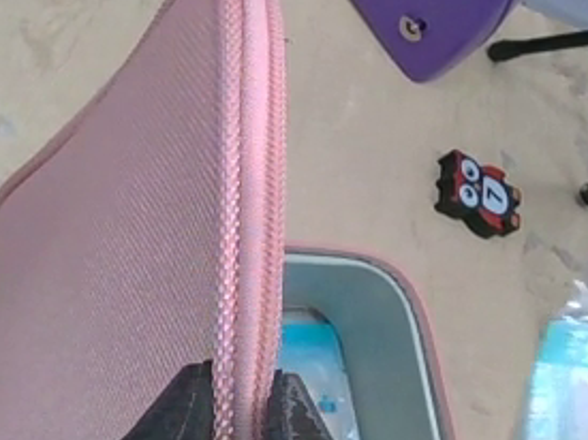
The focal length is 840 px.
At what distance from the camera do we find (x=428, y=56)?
25.43 inches

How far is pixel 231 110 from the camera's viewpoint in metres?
0.150

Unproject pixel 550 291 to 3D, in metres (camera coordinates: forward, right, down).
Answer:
(0.655, 0.202, 0.057)

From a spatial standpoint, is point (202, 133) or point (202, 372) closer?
point (202, 372)

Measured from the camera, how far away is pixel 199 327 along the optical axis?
0.463ft

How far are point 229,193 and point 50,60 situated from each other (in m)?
0.385

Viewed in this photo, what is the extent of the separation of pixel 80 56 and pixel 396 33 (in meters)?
0.256

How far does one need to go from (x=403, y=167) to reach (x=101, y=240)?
453 mm

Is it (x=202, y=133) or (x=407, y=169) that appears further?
(x=407, y=169)

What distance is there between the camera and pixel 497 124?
2.300 feet

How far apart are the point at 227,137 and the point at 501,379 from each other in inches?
19.19

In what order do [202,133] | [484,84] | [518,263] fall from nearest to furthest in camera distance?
1. [202,133]
2. [518,263]
3. [484,84]

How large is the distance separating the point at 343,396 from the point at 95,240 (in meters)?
0.326

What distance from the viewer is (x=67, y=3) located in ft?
1.693

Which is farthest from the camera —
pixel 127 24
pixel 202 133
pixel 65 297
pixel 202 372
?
pixel 127 24

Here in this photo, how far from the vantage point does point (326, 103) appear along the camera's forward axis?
1.977 ft

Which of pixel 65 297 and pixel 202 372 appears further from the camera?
pixel 65 297

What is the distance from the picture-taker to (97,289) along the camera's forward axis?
0.600 feet

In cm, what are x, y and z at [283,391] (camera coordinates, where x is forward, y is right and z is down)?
(12.7, -0.2, 2.6)

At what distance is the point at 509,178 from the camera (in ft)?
2.237

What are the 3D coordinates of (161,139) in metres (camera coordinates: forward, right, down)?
(0.170, -0.027, -0.016)

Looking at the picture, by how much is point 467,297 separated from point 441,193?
0.264 ft

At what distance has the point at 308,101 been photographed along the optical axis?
594mm
